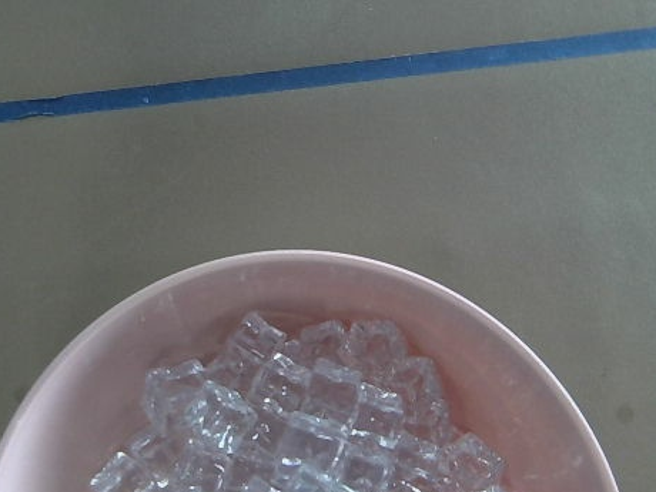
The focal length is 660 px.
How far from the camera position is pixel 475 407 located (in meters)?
0.26

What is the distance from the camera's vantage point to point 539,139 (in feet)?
1.04

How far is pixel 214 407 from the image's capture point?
10.21 inches

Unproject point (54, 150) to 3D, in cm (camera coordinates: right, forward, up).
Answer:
(-13.4, 31.5, 4.7)

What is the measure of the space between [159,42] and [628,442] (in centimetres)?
28.8

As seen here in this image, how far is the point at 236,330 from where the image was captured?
0.861ft

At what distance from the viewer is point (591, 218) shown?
0.31m

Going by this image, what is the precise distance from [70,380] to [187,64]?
0.561 ft

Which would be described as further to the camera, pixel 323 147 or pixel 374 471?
pixel 323 147

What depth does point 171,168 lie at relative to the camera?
31.5cm

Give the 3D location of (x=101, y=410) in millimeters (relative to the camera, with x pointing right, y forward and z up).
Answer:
(-86, 245, -62)

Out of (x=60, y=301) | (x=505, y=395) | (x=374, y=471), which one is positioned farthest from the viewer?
(x=60, y=301)

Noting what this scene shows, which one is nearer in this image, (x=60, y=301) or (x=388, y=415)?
(x=388, y=415)

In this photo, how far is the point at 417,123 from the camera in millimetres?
318

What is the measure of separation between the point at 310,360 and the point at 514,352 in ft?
0.28

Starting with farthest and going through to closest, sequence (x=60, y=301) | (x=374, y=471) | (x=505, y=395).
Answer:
1. (x=60, y=301)
2. (x=374, y=471)
3. (x=505, y=395)

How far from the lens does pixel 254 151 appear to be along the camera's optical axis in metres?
0.32

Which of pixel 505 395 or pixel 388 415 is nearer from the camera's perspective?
pixel 505 395

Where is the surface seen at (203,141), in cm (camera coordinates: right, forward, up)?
(-6.0, 31.6, 5.0)

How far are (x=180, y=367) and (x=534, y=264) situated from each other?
16.6 cm

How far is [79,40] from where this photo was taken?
32.1 centimetres

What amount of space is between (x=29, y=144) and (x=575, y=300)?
270 mm

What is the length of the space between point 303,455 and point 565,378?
12.9 cm
